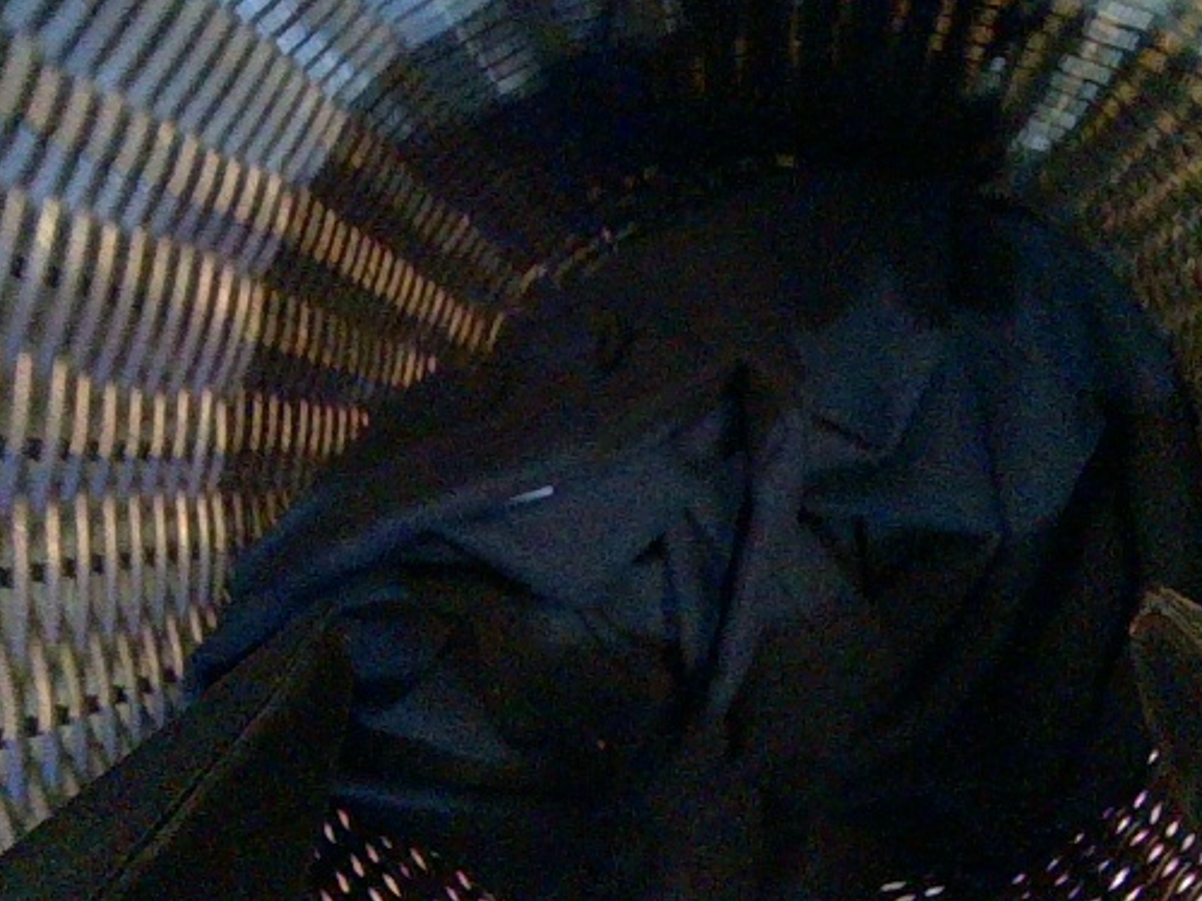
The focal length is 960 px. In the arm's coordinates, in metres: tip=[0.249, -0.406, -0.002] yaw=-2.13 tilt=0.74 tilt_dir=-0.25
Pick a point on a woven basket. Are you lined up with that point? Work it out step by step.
Woven basket: pixel (87, 299)
Going straight down, the gripper lands at: (843, 588)
Offset right in the image ≈ -0.197 m
Offset up in the image ≈ 0.077 m
Image right, in the arm's axes = (cos(yaw), sin(yaw)) = (cos(-2.13), sin(-2.13)) = (-0.531, -0.848)
Image up, in the arm's axes = (-sin(yaw), cos(yaw)) = (0.848, -0.531)
Move = offset right × image right + offset up × image up = -0.197 × (-0.531, -0.848) + 0.077 × (0.848, -0.531) = (0.170, 0.126) m
New position = tip + move = (0.249, -0.406) + (0.170, 0.126) = (0.419, -0.280) m
Length of the move = √(0.170² + 0.126²) = 0.212 m
Lined up (within 0.02 m)? 0.212 ≥ 0.02, so no
